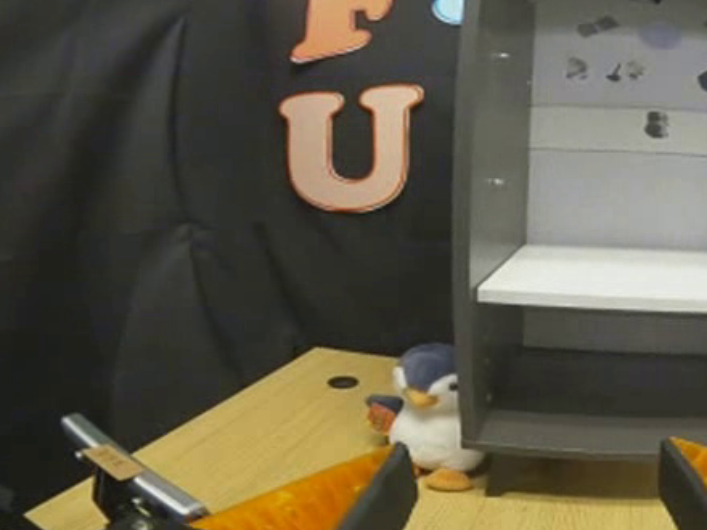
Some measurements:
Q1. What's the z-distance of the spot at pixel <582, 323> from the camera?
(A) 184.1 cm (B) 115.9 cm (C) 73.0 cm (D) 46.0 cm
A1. C

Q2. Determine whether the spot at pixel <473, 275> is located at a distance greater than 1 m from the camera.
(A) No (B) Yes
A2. A

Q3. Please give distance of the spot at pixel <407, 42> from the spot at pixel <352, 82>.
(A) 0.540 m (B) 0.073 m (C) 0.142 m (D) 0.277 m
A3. C

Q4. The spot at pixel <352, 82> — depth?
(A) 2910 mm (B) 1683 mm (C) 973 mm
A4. C

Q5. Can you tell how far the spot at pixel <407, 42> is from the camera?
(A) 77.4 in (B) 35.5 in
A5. B

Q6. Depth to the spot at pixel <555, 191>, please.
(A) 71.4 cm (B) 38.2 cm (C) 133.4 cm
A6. A

